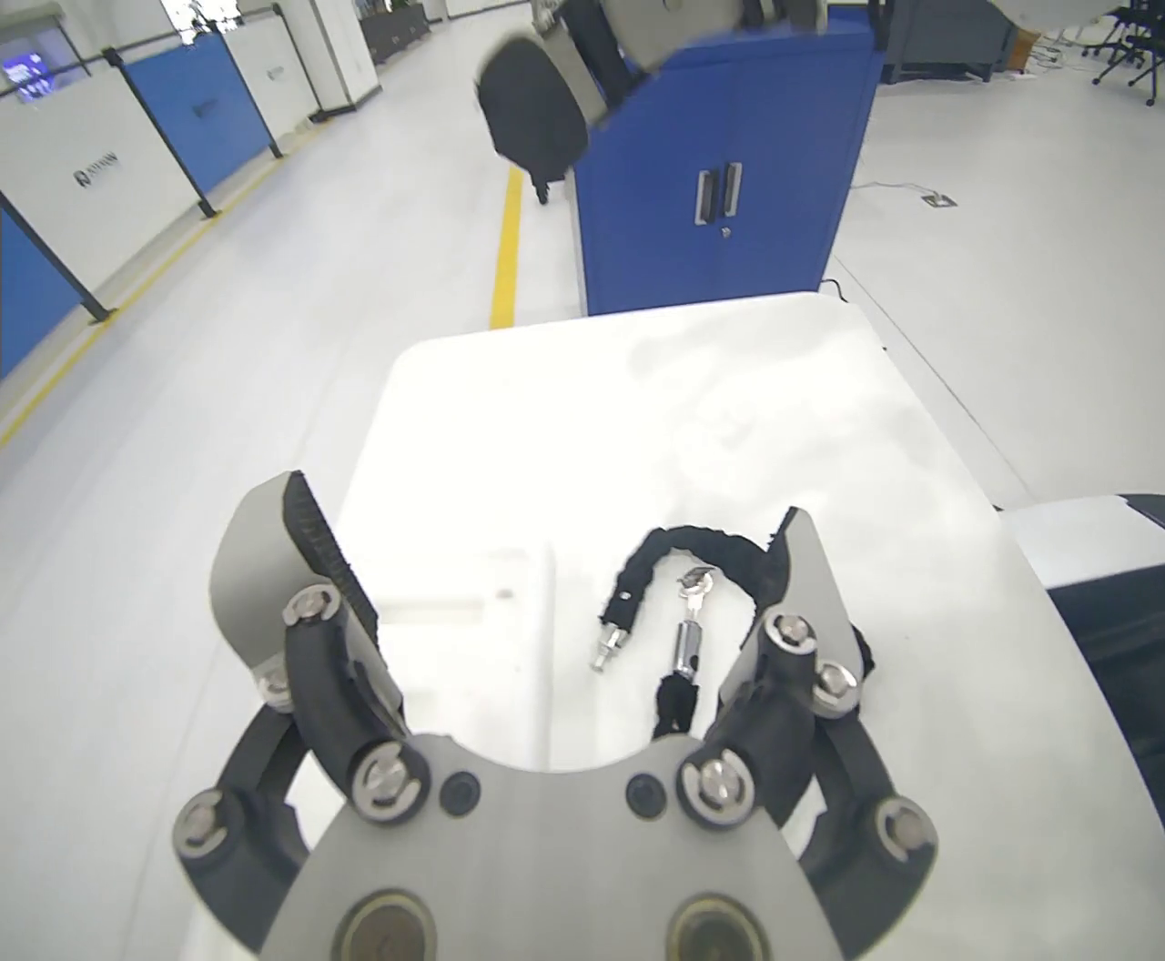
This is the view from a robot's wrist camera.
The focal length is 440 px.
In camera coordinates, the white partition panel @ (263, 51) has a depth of 360.4 cm.
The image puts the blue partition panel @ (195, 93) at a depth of 295.2 cm.
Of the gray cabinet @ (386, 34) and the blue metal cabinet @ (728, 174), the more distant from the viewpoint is the gray cabinet.
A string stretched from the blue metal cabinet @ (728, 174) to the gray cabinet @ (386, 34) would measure 674.1 cm.
